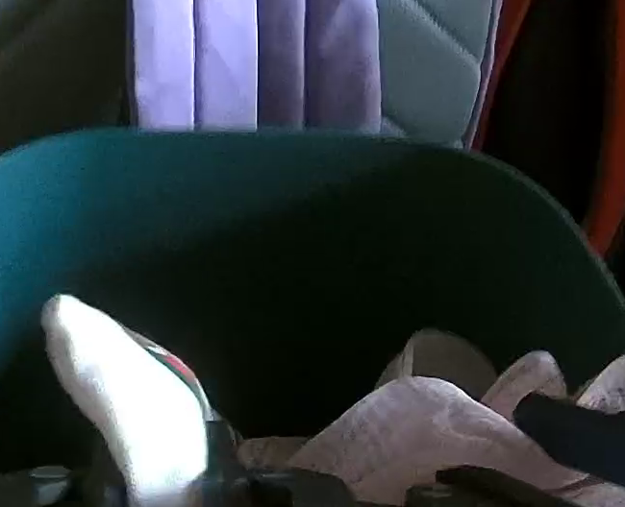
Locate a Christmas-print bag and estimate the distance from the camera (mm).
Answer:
[134,395], 108 mm

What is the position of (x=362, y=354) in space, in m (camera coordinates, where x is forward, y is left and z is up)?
(0.338, -0.024, -0.047)

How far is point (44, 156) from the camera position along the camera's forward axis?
0.786ft

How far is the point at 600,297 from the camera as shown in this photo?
0.225m

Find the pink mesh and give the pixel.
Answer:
(441, 433)

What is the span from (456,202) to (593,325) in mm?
79

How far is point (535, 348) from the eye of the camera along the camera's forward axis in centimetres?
25.5

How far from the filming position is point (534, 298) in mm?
258

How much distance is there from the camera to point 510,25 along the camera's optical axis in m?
0.464

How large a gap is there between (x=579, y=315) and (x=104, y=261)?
182 mm

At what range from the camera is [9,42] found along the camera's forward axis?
10.56 inches

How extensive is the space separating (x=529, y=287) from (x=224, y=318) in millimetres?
133

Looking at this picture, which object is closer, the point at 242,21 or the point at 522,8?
the point at 242,21

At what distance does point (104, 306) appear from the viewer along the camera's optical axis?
0.962ft

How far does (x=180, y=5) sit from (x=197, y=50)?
0.020 m

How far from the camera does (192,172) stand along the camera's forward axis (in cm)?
26.9

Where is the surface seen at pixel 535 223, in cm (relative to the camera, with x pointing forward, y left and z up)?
(25.7, -8.3, 1.1)

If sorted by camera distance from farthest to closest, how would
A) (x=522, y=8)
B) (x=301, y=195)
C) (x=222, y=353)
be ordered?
(x=522, y=8), (x=222, y=353), (x=301, y=195)

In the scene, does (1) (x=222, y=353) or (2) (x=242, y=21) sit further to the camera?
(1) (x=222, y=353)
